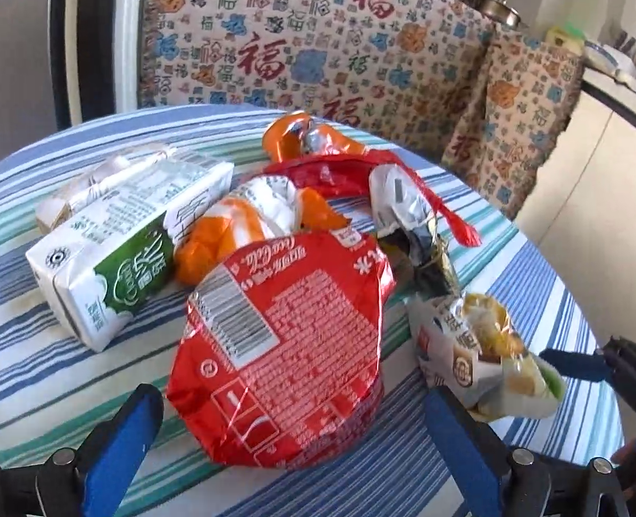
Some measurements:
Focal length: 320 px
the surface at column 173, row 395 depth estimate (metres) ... 0.087
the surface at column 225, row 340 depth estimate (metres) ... 0.096
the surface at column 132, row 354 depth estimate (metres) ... 0.122
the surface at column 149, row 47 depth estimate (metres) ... 0.557
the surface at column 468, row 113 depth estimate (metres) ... 0.850
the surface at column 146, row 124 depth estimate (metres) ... 0.312
